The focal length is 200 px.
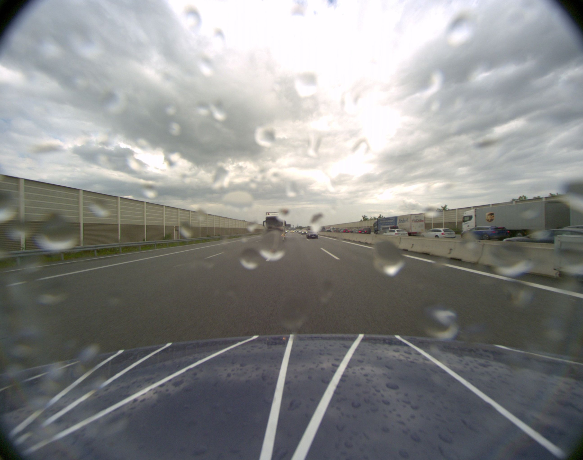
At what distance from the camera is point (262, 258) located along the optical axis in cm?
1185

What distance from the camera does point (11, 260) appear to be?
43.0 ft

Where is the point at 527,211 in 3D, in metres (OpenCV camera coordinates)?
(24.71, -2.19, 21.52)

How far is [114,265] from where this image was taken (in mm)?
10838

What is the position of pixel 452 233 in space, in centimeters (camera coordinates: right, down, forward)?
(1836, 10, 2358)

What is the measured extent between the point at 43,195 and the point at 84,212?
3277 mm

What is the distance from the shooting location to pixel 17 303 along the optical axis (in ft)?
16.8

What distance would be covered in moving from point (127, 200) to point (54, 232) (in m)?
8.41

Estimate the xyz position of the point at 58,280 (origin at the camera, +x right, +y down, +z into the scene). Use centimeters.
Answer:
(-873, 180, 762)

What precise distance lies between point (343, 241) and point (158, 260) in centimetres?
1950

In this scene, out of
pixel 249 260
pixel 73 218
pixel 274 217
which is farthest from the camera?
pixel 274 217

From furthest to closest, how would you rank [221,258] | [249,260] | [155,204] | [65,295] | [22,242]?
[155,204] > [22,242] > [221,258] > [249,260] > [65,295]

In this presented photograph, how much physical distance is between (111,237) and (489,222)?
44.0 meters

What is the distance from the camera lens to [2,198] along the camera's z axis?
13.6 metres

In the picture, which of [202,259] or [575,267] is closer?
[575,267]

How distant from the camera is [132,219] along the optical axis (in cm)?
2463

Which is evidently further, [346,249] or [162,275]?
[346,249]

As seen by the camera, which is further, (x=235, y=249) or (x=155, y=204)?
(x=155, y=204)

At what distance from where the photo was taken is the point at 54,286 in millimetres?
6727

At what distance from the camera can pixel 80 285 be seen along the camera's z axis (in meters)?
6.80

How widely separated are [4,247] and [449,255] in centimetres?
2410

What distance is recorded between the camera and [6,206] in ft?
45.2

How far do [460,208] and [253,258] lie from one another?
52755 millimetres
